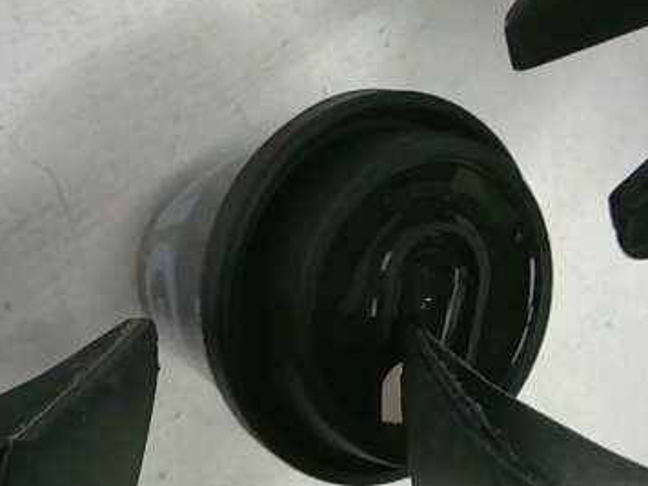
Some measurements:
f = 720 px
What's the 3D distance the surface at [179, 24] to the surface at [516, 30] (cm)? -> 10.9 cm
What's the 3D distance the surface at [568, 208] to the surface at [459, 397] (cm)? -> 25.9 cm
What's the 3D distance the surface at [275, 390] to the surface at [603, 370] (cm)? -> 26.4 cm
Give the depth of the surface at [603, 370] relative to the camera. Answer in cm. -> 35.5 cm
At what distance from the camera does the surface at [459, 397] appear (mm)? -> 103 mm
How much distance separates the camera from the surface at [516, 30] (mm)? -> 186 mm
